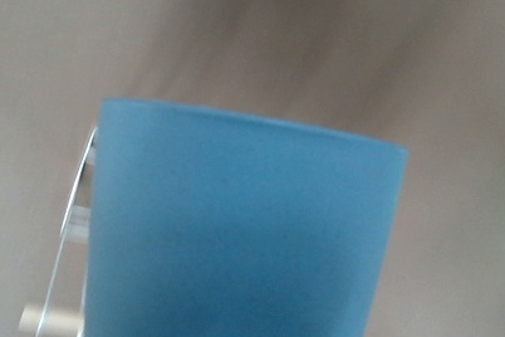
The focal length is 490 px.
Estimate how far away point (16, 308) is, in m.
0.594
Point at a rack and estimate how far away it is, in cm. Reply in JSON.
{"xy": [79, 205], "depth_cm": 50.3}
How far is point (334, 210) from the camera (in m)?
0.096
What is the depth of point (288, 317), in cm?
10.0
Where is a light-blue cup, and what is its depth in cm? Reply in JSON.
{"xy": [236, 303], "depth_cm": 9.7}
